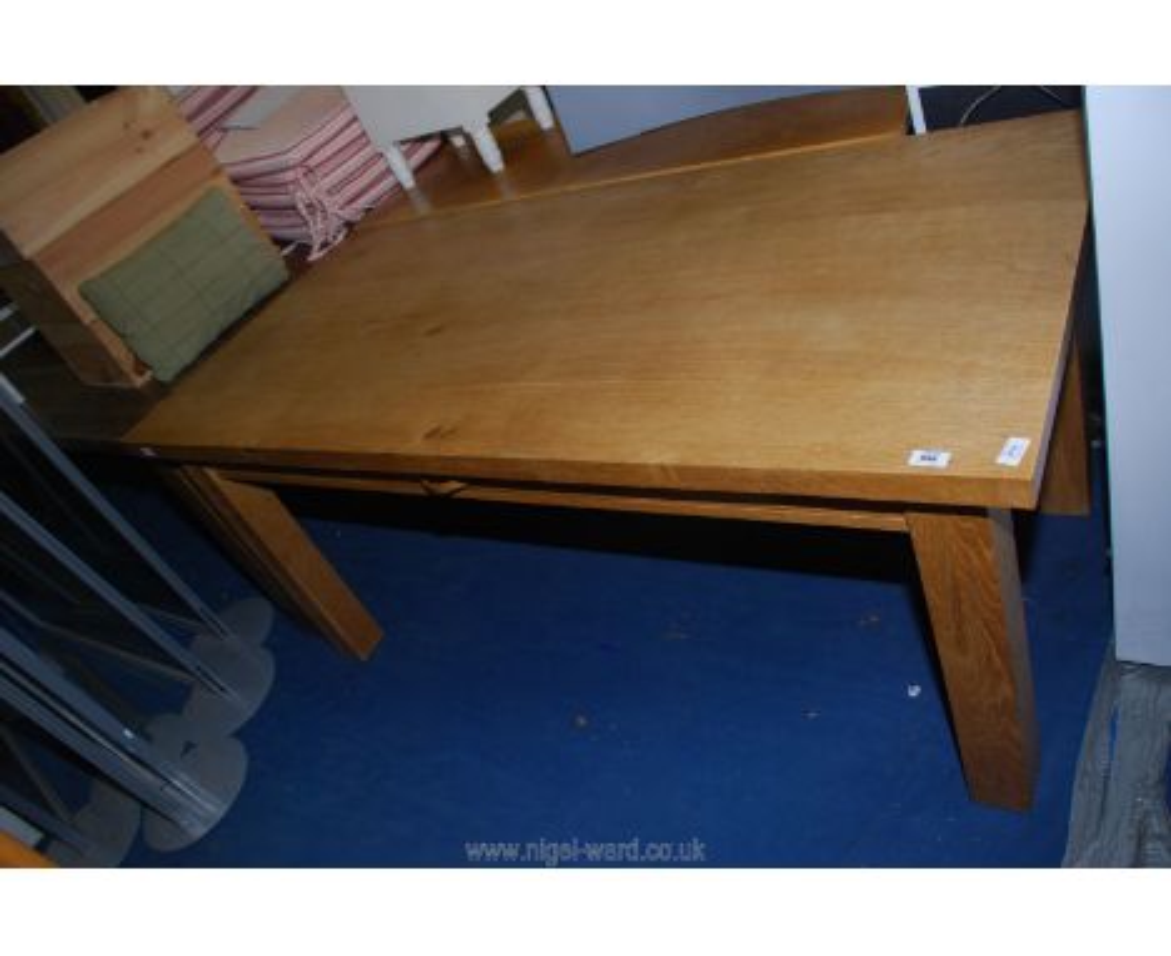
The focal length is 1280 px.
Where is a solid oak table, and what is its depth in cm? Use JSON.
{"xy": [694, 376], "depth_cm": 205.4}
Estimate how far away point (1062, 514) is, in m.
2.687
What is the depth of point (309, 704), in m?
3.083
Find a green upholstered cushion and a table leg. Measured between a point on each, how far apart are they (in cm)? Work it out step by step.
Green upholstered cushion: pixel (186, 284), depth: about 297.4 cm
Table leg: pixel (982, 646), depth: about 204.3 cm
Gap across the image: about 171.9 cm
Depth gap = 297.4 - 204.3 = 93.1 cm
Distance = sqrt(gap across the image^2 + depth gap^2) = sqrt(171.9^2 + 93.1^2) = 195.5 cm
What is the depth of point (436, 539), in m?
3.386
